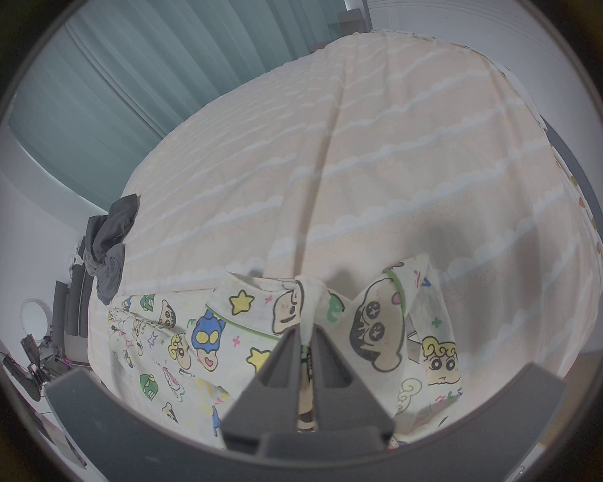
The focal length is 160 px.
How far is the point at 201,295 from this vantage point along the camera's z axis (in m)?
0.179

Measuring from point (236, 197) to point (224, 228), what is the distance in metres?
0.050

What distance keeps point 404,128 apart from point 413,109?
0.048 meters

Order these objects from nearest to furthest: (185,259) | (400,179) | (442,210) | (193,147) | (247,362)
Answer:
(247,362), (442,210), (400,179), (185,259), (193,147)

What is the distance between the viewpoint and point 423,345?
9.7 cm

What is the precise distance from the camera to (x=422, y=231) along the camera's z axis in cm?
13.1

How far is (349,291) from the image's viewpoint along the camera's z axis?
13.6 centimetres

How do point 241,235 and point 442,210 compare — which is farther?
point 241,235

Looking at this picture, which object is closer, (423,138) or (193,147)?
(423,138)

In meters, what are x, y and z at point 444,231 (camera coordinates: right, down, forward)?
(0.135, -0.010, 0.122)

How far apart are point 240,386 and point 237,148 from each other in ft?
1.221

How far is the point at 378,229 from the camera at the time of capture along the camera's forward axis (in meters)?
0.147

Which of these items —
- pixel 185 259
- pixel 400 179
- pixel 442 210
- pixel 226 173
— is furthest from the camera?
pixel 226 173

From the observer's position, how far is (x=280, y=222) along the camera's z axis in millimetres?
173

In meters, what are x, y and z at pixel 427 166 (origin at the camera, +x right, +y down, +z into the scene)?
(0.144, -0.085, 0.146)

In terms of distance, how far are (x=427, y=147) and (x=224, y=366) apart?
312mm

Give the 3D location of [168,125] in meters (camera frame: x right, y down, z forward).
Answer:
(-1.154, -1.005, 0.970)

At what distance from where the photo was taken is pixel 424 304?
0.359ft

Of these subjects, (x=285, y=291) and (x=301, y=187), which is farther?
(x=301, y=187)

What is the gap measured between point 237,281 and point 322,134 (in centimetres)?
21.6

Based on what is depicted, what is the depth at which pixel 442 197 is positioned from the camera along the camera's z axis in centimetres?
13.1

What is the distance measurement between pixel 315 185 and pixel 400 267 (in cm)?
13.0

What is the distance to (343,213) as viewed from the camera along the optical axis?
16.4cm
